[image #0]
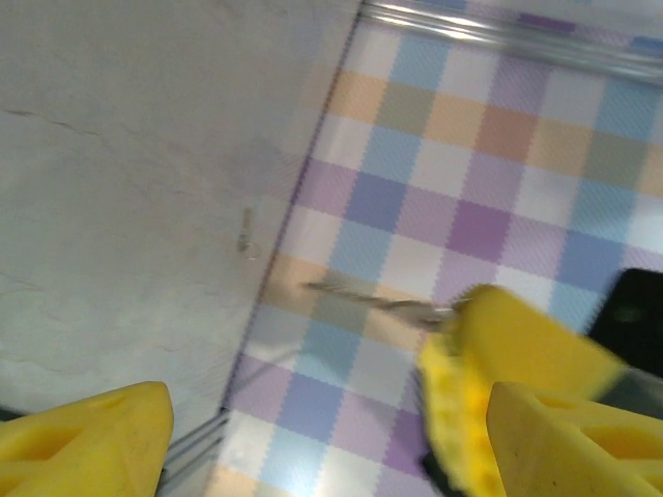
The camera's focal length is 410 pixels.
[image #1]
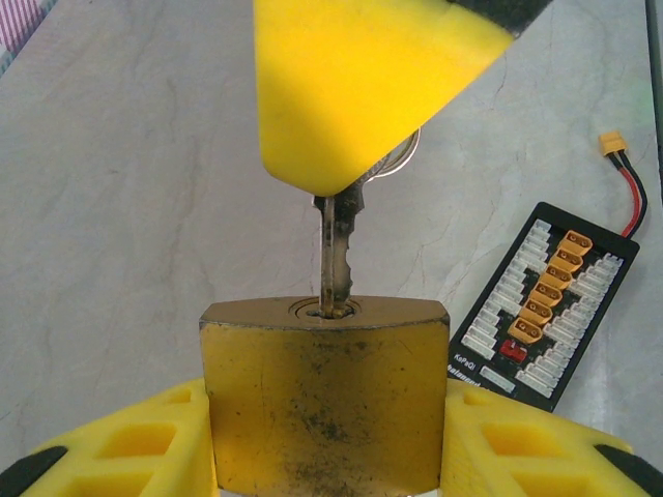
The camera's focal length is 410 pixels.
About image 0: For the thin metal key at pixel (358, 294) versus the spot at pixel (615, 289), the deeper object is the thin metal key at pixel (358, 294).
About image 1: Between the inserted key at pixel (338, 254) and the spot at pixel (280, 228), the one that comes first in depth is the inserted key at pixel (338, 254).
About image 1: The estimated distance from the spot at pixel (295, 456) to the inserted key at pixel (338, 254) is 3.9 centimeters.
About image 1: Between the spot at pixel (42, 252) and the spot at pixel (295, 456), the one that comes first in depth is the spot at pixel (295, 456).
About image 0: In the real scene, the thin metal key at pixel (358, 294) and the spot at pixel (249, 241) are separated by 24.2 centimeters, point to point.
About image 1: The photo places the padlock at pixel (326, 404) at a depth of 7.4 centimeters.
